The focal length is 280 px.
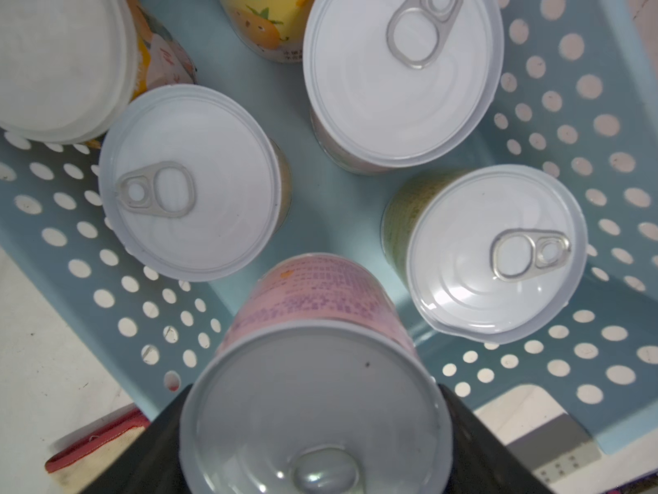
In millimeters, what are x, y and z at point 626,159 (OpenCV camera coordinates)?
(110, -31, 106)

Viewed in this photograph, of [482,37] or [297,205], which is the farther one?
[297,205]

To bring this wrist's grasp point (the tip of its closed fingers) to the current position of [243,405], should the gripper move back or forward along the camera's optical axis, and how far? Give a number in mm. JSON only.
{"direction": "back", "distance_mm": 22}

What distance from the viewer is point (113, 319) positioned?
114mm

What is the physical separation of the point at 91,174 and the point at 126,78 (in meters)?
0.072

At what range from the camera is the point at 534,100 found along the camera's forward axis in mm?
125

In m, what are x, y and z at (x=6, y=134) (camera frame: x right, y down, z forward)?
(-0.137, -0.045, 0.112)

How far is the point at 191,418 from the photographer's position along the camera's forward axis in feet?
0.243

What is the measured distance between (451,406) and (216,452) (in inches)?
2.69

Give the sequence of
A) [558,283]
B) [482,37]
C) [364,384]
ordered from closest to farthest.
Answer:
1. [364,384]
2. [482,37]
3. [558,283]

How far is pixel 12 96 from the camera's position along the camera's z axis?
3.68 inches

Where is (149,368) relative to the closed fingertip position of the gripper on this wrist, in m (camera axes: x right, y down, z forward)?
(-0.074, -0.001, 0.021)

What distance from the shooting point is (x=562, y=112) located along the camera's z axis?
117 millimetres

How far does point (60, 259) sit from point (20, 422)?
8.08 inches

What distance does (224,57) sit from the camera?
6.20 inches

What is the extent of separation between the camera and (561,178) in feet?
0.451

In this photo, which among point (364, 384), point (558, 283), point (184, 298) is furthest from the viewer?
point (184, 298)

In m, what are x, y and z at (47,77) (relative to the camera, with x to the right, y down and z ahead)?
(-0.099, -0.056, 0.093)

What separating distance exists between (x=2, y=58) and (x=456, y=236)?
0.587 ft

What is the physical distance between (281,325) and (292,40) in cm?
13.1

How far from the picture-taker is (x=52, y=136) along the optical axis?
9.9cm

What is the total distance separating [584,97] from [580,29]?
22 mm

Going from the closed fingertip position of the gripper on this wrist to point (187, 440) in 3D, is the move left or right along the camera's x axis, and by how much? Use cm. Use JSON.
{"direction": "left", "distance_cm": 3.4}

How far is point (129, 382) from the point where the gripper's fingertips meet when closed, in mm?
77

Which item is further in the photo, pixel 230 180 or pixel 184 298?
pixel 184 298

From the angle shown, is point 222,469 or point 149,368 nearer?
point 222,469

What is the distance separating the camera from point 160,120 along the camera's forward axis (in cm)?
10.7
